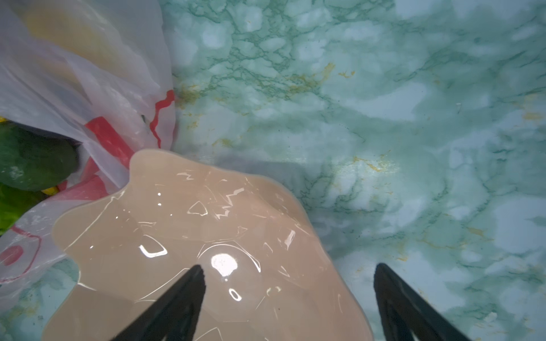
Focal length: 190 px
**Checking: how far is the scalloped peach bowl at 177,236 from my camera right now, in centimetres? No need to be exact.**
18 centimetres

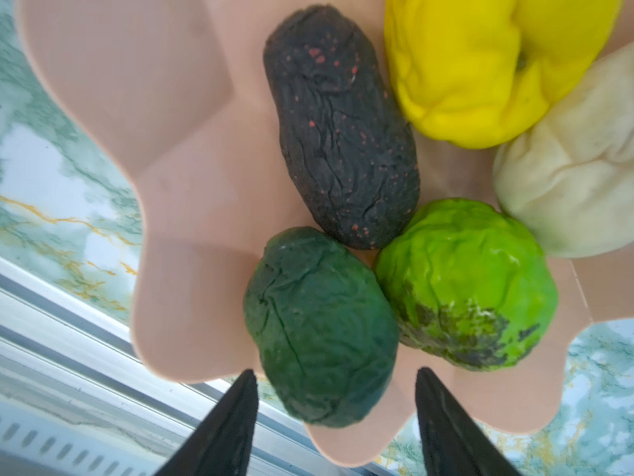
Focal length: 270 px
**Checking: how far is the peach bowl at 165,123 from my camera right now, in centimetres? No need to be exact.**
9 centimetres

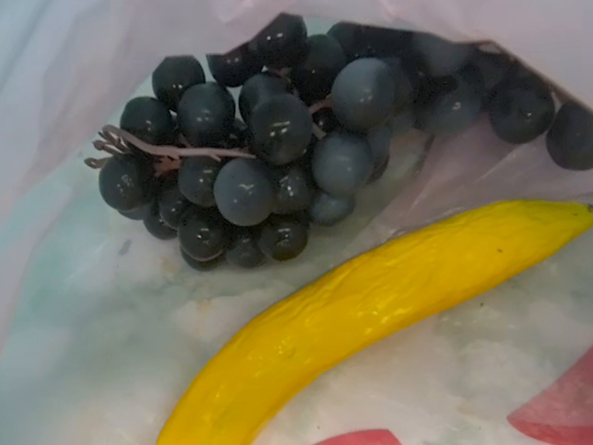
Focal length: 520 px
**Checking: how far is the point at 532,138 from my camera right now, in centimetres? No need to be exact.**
19 centimetres

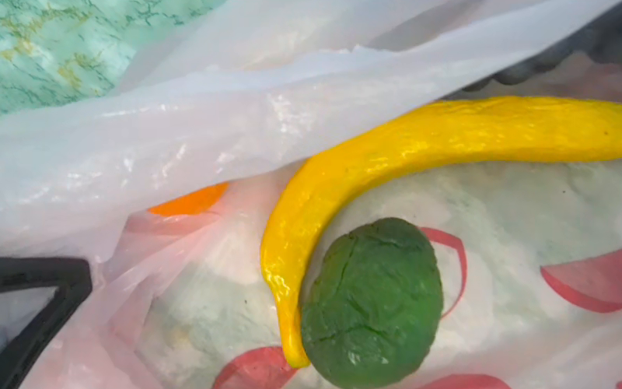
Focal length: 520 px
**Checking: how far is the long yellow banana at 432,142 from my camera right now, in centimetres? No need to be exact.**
25 centimetres

